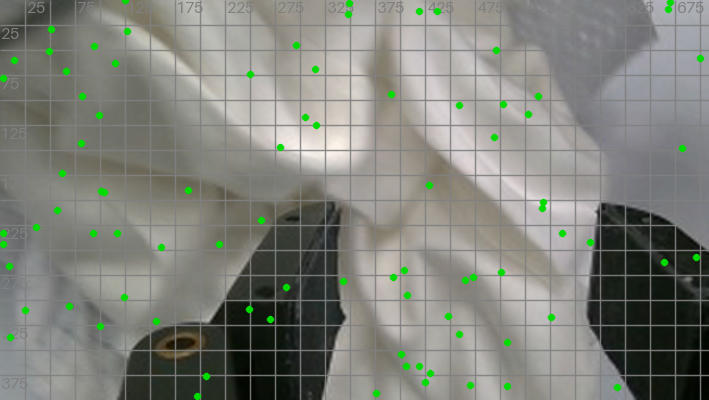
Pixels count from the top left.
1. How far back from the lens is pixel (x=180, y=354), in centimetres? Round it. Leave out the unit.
6
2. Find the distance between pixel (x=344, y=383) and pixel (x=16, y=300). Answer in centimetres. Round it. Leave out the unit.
10
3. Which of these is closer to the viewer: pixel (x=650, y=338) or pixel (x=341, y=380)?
pixel (x=650, y=338)
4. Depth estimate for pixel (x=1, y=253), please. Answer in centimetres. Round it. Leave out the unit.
17
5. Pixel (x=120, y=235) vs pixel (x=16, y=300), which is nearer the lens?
pixel (x=120, y=235)
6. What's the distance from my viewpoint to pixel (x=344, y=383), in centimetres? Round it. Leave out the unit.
15
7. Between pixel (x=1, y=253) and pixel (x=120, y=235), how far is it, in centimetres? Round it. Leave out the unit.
8
